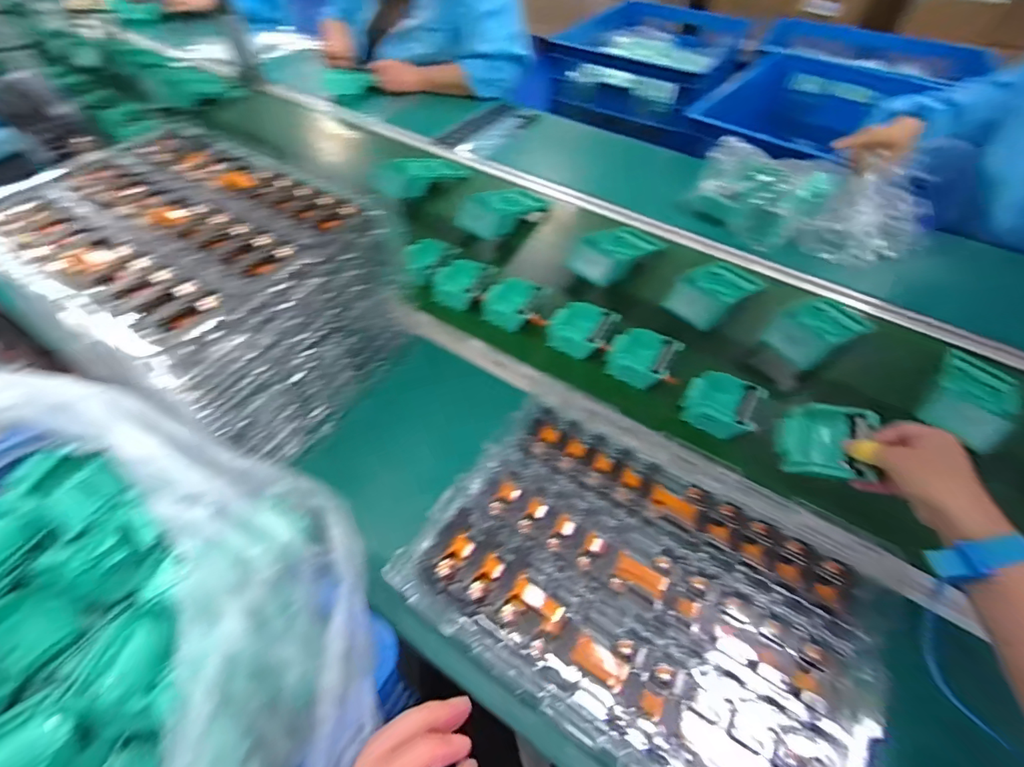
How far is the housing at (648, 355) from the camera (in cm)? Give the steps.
Edges: (609, 344), (669, 371)
Real size ≈ 8.9 cm
Size in the image = √((669 - 609)² + (371 - 344)²) = 66 px
Focal length ≈ 470 px
Distance = focal length × real size / size in the image = 470 × 8.9 / 66 = 63.4 cm
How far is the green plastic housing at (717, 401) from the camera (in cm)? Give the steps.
Edges: (681, 396), (756, 427)
Real size ≈ 10.1 cm
Size in the image = √((756 - 681)² + (427 - 396)²) = 81 px
Distance = focal length × real size / size in the image = 470 × 10.1 / 81 = 58.6 cm
